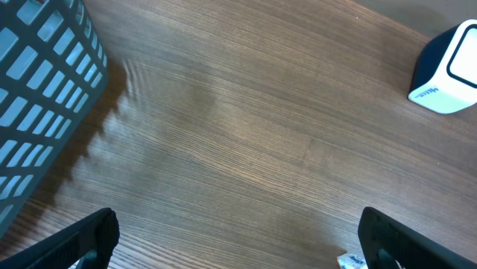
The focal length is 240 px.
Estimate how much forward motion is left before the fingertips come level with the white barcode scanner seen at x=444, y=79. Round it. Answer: About 30 centimeters, forward only.
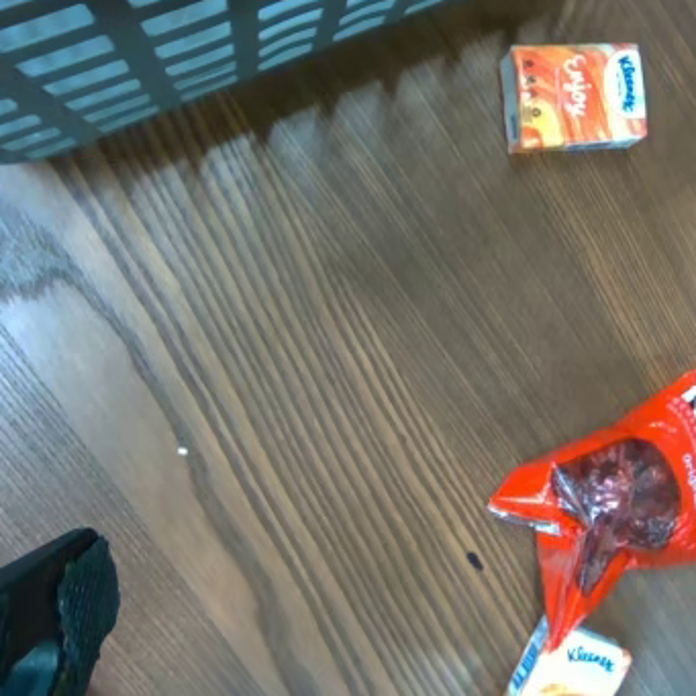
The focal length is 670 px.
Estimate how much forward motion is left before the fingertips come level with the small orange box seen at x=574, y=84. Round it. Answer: About 30 centimeters, forward only.
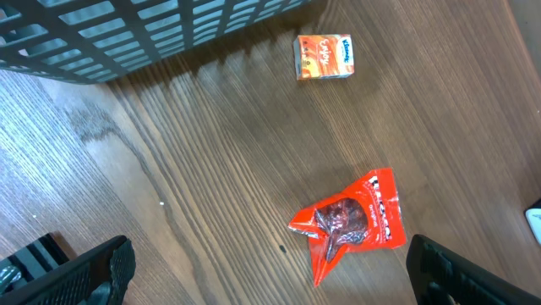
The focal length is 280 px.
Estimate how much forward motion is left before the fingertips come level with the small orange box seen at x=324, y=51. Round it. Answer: About 30 centimeters, forward only.
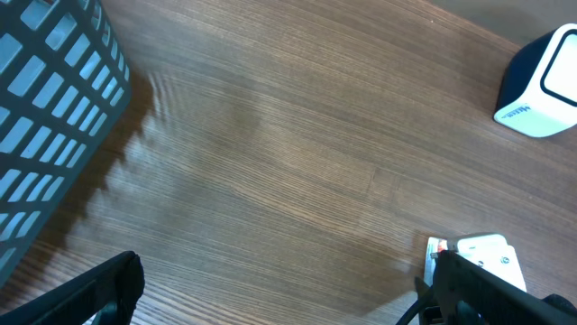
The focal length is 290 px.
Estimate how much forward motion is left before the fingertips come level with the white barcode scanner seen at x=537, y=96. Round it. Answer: About 30 centimeters, forward only.
